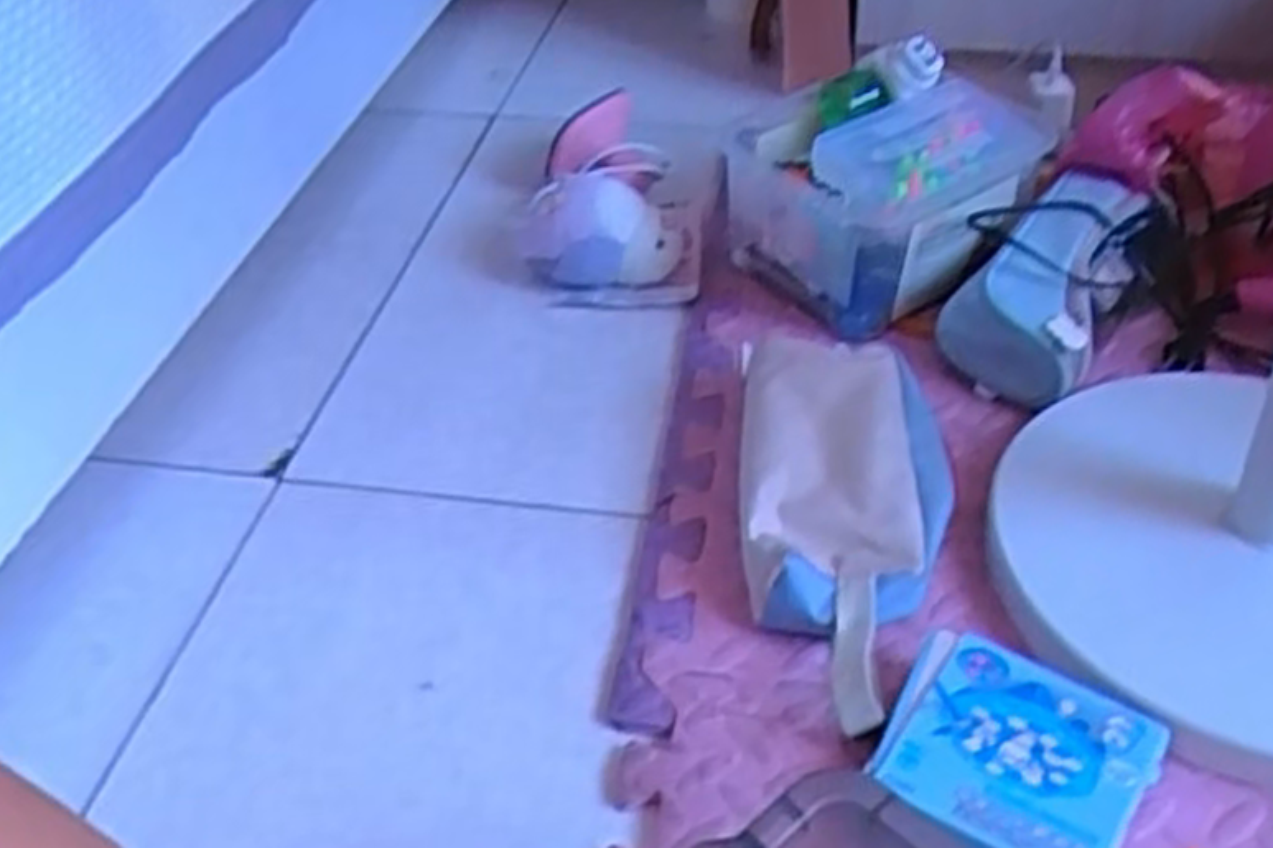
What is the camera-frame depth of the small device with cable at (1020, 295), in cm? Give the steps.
Opposite edges: (1096, 176), (992, 396)
Actual span across the line of sight ≈ 16.3 cm
Span in the image = √((1096 − 992)² + (396 − 176)²) = 243 px
Focal length ≈ 1310 px
Distance from the camera = focal length × actual span ÷ span in the image = 1310 × 16.3 ÷ 243 = 87.9 cm
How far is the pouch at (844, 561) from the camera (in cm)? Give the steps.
Opposite edges: (865, 343), (849, 737)
Actual span across the line of sight ≈ 21.9 cm
Span in the image = √((865 − 849)² + (737 − 343)²) = 394 px
Distance from the camera = focal length × actual span ÷ span in the image = 1310 × 21.9 ÷ 394 = 72.8 cm
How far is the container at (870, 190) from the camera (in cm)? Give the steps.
Opposite edges: (724, 148), (1052, 146)
Actual span across the line of sight ≈ 23.2 cm
Span in the image = √((1052 − 724)² + (148 − 146)²) = 328 px
Distance from the camera = focal length × actual span ÷ span in the image = 1310 × 23.2 ÷ 328 = 92.7 cm
